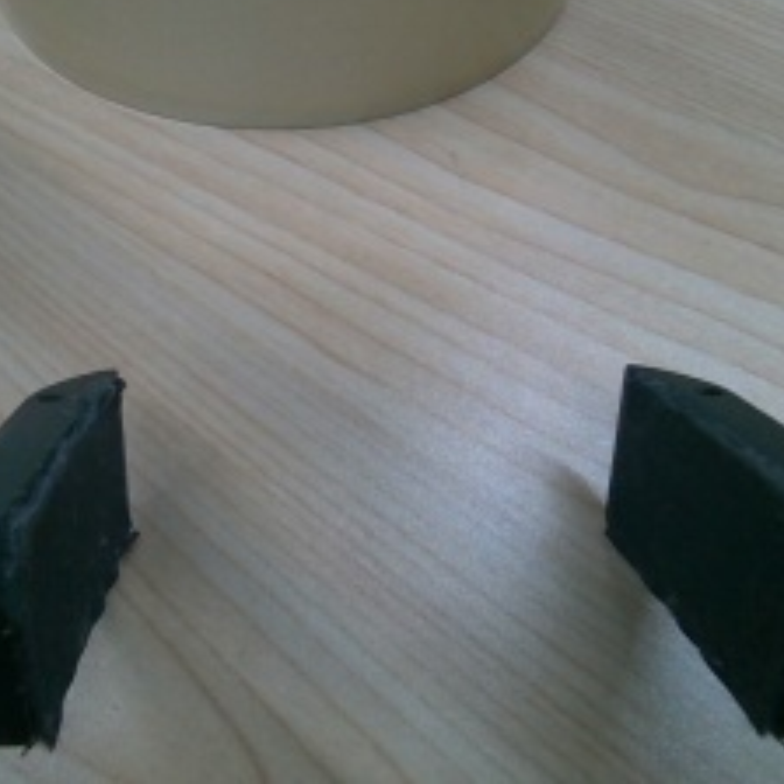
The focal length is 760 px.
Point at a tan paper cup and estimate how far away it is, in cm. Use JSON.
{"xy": [257, 36], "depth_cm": 12.6}
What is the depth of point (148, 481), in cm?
10.8
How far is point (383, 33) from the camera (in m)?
0.128
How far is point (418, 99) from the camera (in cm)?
14.3
